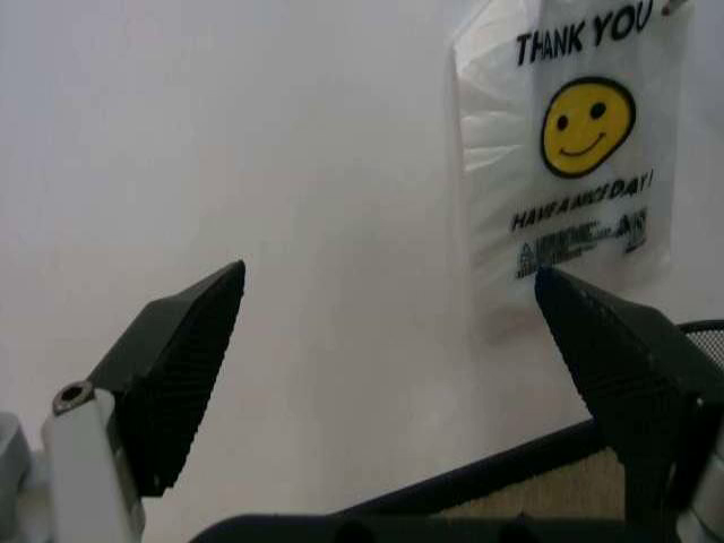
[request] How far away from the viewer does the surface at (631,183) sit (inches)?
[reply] Close to 18.5 inches.
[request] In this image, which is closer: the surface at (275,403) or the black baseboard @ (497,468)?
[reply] The surface at (275,403) sits closer.
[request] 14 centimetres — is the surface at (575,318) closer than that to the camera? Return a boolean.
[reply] true
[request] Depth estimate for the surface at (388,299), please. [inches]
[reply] About 19.1 inches from the camera.
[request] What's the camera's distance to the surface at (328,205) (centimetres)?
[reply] It's 44.4 centimetres away.
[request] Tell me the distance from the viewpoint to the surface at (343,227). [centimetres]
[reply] Close to 45.4 centimetres.
